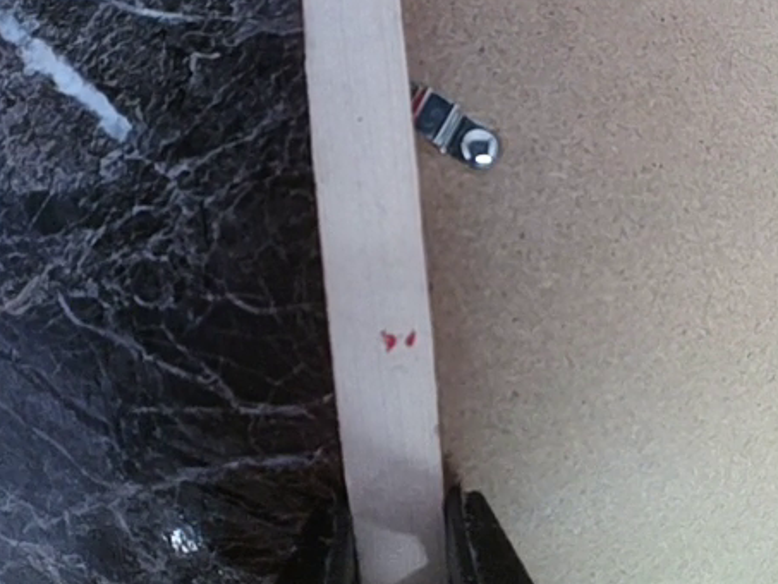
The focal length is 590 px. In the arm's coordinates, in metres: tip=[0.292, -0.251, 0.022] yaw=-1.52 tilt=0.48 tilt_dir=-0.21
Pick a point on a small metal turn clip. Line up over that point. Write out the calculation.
Small metal turn clip: pixel (459, 136)
Where the gripper would land: (400, 513)
Offset right in the picture ≈ 0.011 m
Offset up in the picture ≈ 0.068 m
Picture right, in the arm's axes = (cos(yaw), sin(yaw)) = (cos(-1.52), sin(-1.52)) = (0.051, -0.999)
Picture up, in the arm's axes = (-sin(yaw), cos(yaw)) = (0.999, 0.051)
Move = offset right × picture right + offset up × picture up = 0.011 × (0.051, -0.999) + 0.068 × (0.999, 0.051) = (0.068, -0.008) m
New position = tip + move = (0.292, -0.251) + (0.068, -0.008) = (0.360, -0.259) m
Length of the move = √(0.068² + (-0.008)²) = 0.068 m
Already lined up (within 0.02 m)? 0.068 ≥ 0.02, so no
